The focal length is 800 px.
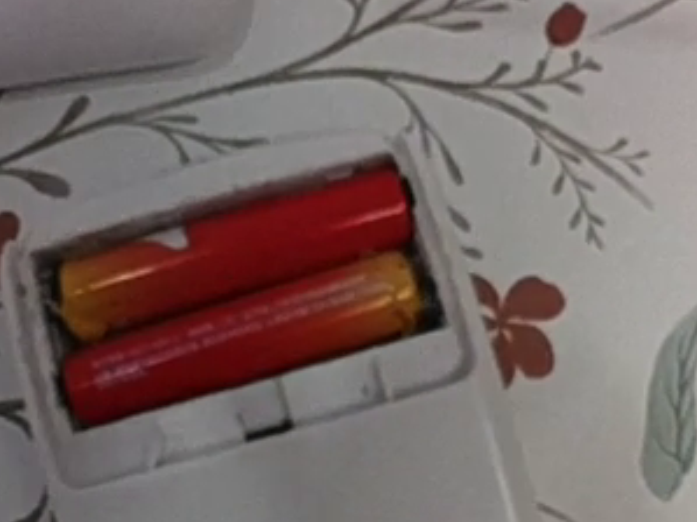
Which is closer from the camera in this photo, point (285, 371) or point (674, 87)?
point (285, 371)

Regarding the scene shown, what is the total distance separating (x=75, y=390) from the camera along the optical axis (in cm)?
8.6

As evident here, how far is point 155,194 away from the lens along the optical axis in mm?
94

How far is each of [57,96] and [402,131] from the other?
5.0cm

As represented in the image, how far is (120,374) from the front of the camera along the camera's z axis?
87mm

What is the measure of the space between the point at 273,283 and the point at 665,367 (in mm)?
55

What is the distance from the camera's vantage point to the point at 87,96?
0.11 m

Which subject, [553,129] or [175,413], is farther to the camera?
[553,129]

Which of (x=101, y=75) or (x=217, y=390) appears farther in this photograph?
(x=101, y=75)

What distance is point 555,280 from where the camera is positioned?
0.347 ft

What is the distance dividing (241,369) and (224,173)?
23mm

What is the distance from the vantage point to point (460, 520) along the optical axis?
3.27 inches

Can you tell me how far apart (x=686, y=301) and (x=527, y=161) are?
0.03 meters

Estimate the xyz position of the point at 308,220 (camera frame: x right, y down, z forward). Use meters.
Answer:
(-0.005, -0.005, 0.092)

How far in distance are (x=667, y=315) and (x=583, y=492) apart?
0.03 meters

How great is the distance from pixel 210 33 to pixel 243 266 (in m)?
0.04

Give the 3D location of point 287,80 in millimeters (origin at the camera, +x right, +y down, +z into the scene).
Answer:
(-9, -25, 110)

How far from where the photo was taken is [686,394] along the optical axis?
0.339ft

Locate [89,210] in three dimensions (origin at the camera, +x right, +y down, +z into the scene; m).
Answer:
(-0.031, -0.006, 0.093)

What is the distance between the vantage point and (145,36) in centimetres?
10.1

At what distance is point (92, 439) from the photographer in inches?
3.30
